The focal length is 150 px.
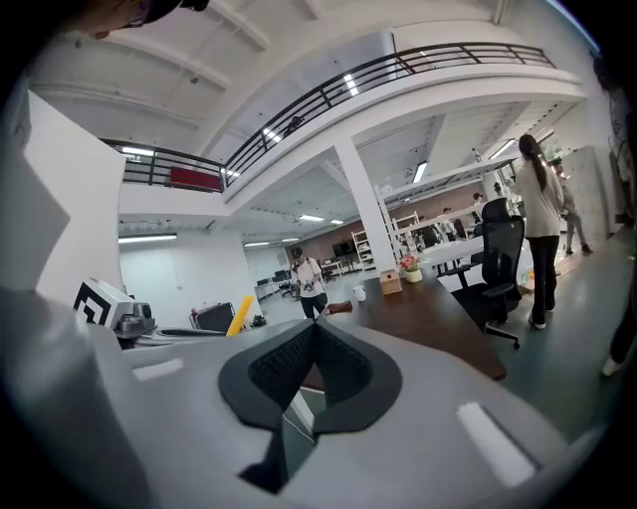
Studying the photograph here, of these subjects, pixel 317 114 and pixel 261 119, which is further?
pixel 261 119

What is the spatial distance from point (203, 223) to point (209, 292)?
1571mm

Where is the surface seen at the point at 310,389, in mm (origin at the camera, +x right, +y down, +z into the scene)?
(-29, 435, 370)

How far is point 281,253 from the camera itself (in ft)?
17.663

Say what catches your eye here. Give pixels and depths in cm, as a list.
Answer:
- knife (240, 315): 16.4 cm

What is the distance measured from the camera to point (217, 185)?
2.666 m

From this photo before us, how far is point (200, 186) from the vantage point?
2.381m

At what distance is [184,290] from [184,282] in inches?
6.54

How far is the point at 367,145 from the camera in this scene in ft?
6.457

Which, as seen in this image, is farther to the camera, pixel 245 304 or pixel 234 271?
pixel 234 271

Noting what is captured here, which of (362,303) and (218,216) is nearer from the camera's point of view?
(362,303)

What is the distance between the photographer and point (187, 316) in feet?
7.461

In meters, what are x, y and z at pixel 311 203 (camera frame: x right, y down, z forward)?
(-0.214, -1.245, 3.832)

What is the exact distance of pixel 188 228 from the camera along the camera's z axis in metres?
2.764

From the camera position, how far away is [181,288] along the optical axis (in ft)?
7.728

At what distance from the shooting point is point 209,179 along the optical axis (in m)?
2.548

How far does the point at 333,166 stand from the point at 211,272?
343.7cm

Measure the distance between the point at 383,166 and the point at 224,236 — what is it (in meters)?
4.158
